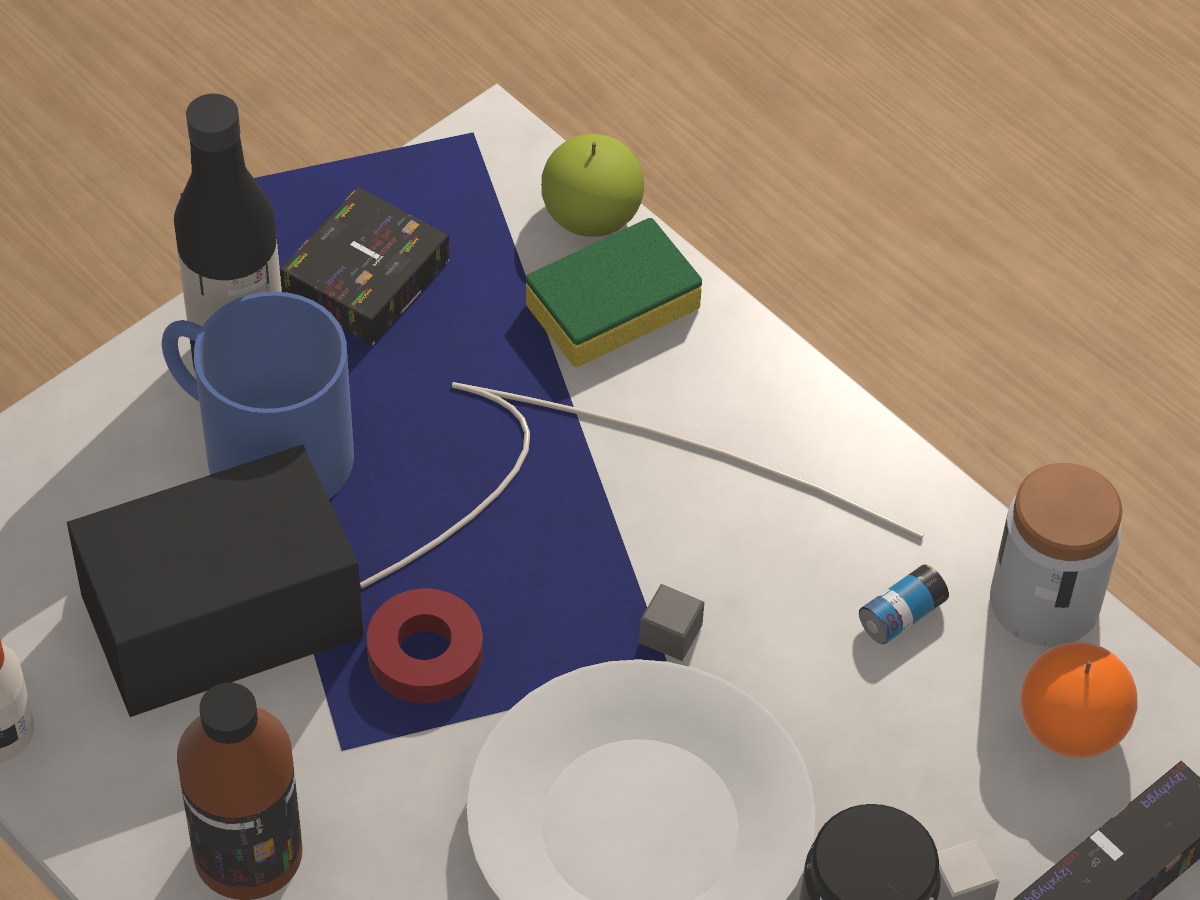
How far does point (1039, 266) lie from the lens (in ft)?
9.438

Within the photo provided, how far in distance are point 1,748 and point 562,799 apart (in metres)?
0.324

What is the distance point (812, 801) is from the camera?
178.7 centimetres

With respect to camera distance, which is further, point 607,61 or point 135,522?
point 607,61

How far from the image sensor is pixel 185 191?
1.857m

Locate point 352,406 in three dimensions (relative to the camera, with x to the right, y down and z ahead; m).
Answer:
(-0.155, -0.027, 1.971)

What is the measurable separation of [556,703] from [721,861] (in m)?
0.135

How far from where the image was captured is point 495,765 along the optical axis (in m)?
1.801

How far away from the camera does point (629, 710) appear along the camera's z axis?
6.018ft

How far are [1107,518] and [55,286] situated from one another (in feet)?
4.293

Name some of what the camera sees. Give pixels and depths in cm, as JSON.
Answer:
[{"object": "block", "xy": [671, 622], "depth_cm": 184.9}]

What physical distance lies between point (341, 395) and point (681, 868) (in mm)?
347

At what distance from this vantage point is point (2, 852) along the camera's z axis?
8.200ft

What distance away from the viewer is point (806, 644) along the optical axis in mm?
1876

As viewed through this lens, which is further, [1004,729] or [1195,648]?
[1195,648]

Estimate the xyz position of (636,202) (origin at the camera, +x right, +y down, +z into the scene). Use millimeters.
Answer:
(24, -160, 2029)

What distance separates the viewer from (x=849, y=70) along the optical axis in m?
3.013

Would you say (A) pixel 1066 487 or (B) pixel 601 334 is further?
(B) pixel 601 334
